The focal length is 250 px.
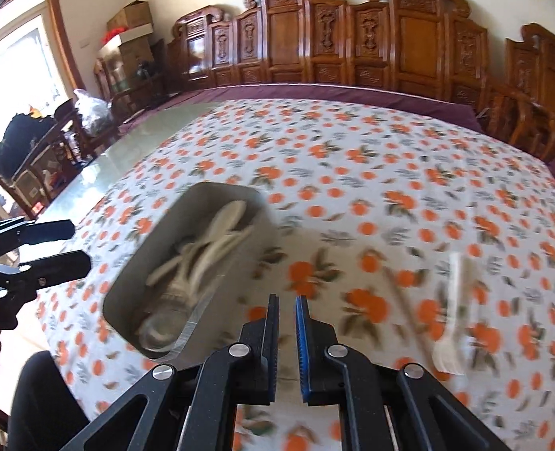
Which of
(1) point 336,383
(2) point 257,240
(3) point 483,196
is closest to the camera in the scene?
(1) point 336,383

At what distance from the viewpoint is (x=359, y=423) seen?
4.4cm

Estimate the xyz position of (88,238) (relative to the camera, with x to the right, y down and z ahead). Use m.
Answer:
(-0.368, 0.017, 0.374)

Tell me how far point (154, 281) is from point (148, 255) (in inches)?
1.23

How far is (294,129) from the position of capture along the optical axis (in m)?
0.495

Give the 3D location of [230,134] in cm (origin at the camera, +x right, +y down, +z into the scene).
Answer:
(-10.7, -21.1, 53.1)

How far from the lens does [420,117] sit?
0.488 metres

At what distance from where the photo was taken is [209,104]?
2.483 feet

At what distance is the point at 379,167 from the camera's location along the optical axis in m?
0.360

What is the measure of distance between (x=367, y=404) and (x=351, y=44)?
1.348 meters

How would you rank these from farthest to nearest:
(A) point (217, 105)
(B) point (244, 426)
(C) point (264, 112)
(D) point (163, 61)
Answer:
(D) point (163, 61) > (A) point (217, 105) > (C) point (264, 112) > (B) point (244, 426)

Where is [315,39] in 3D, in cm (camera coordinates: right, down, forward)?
(18.6, -98.6, 100.7)

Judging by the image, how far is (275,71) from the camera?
4.012ft

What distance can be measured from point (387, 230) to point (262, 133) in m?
0.348

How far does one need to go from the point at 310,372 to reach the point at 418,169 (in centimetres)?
37.9

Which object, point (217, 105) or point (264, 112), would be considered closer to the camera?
point (264, 112)

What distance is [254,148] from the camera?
1.508 ft

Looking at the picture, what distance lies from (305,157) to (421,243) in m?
0.240

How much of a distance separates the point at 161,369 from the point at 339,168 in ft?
1.191

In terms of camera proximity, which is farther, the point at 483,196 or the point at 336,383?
the point at 483,196

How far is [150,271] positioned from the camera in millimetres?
267

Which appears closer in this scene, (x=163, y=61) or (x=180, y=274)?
(x=180, y=274)

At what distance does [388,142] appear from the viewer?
414 millimetres
